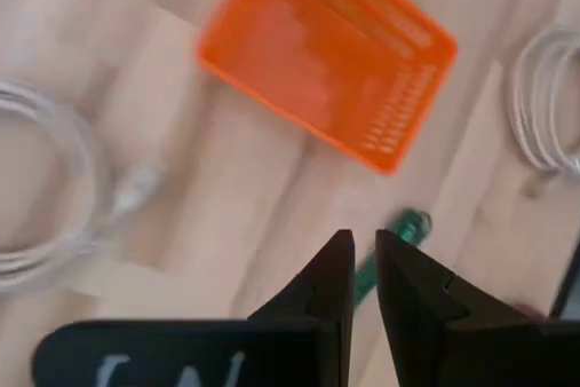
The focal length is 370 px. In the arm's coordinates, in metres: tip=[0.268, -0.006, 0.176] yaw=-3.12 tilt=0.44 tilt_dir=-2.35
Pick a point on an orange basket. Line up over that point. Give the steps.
Orange basket: pixel (320, 42)
Where the gripper would land: (268, 197)
Offset right in the image ≈ 0.042 m
Offset up in the image ≈ 0.121 m
Image right, in the arm's axes = (cos(yaw), sin(yaw)) = (cos(-3.12), sin(-3.12)) = (-1.000, -0.022)
Image up, in the arm's axes = (-sin(yaw), cos(yaw)) = (0.022, -1.000)
Move = offset right × image right + offset up × image up = 0.042 × (-1.000, -0.022) + 0.121 × (0.022, -1.000) = (-0.039, -0.122) m
Target = tip + move = (0.268, -0.006) + (-0.039, -0.122) = (0.229, -0.128) m
Length of the move = √((-0.039)² + (-0.122)²) = 0.128 m
Lined up to begin with (within 0.02 m)? 0.128 ≥ 0.02, so no
